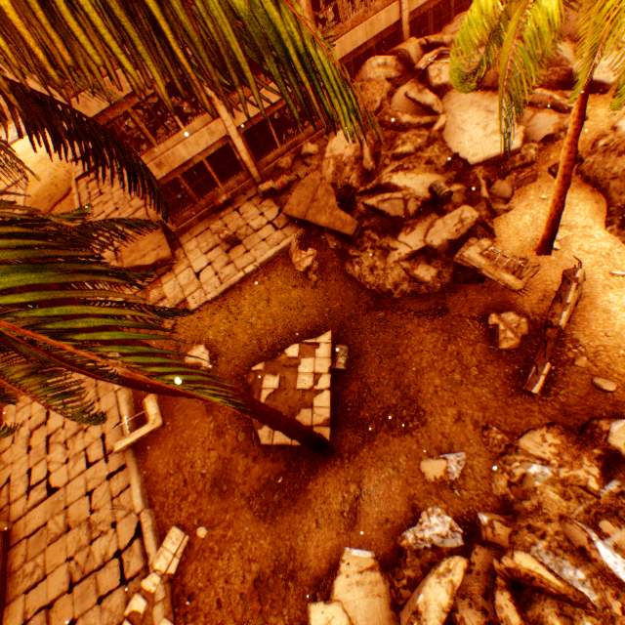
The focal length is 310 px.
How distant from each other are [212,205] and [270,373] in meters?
10.2

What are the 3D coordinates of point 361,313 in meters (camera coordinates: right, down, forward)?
(1.83, 0.05, 11.59)

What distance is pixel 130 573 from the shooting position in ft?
30.2

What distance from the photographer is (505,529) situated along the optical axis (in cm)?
669

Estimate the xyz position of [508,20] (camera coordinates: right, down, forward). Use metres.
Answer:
(4.49, -6.69, 7.17)

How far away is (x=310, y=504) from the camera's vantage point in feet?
27.7

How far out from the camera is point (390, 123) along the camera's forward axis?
13.6m

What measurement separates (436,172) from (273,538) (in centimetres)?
1394

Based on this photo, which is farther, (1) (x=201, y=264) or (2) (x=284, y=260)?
(1) (x=201, y=264)

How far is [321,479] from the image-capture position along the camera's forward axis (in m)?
8.72

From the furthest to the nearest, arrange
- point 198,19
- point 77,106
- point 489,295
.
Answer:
point 77,106 > point 489,295 > point 198,19

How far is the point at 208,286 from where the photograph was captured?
13.5 metres

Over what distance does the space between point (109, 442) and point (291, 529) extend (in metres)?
7.98

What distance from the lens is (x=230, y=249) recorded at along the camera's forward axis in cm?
1434

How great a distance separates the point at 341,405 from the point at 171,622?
23.3ft

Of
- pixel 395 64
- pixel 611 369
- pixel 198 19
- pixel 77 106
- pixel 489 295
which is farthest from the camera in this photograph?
pixel 395 64

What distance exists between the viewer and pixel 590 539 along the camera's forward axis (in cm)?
578

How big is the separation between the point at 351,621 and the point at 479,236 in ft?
37.5

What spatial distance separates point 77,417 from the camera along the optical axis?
4.71m

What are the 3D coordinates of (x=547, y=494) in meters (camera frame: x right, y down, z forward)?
(4.99, 3.87, 6.64)

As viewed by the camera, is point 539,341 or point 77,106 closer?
point 539,341

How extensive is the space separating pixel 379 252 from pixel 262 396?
6850mm

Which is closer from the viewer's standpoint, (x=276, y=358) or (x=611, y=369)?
(x=611, y=369)
